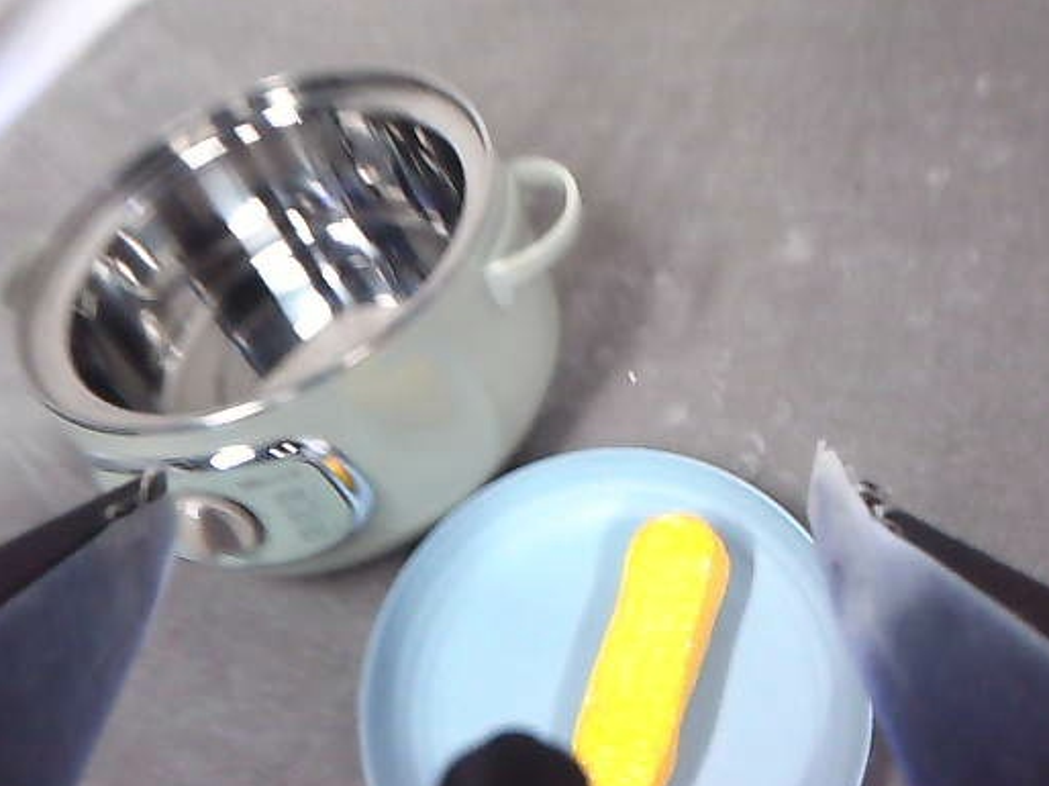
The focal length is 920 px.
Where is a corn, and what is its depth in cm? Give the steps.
Pixel: (647, 658)
Opposite edges: (599, 648), (698, 677)
Span in the image = sqrt((698 - 599)^2 + (677 - 648)^2) = 103 px
Physical span ≈ 3.9 cm
Distance from the camera = focal length * physical span / span in the image = 920 * 3.9 / 103 = 34.8 cm
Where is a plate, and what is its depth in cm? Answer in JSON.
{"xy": [484, 650], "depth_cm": 39.7}
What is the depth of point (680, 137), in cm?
60.0
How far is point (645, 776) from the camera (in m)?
0.32
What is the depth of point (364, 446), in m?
0.37
